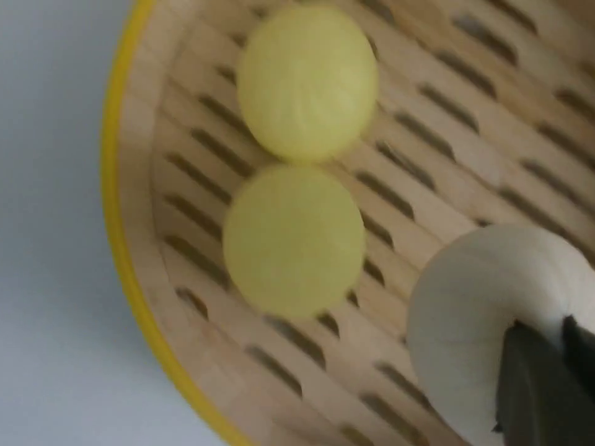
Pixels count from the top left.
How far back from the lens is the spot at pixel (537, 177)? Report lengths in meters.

0.224 meters, roughly.

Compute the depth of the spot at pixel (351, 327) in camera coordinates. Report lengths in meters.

Looks like 0.232 meters.

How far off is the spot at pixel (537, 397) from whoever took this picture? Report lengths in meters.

Somewhere near 0.083 meters.

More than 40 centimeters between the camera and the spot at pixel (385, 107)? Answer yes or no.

No.

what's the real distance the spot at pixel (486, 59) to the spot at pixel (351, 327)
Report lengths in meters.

approx 0.123 meters

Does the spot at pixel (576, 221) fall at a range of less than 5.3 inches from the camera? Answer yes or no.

No.

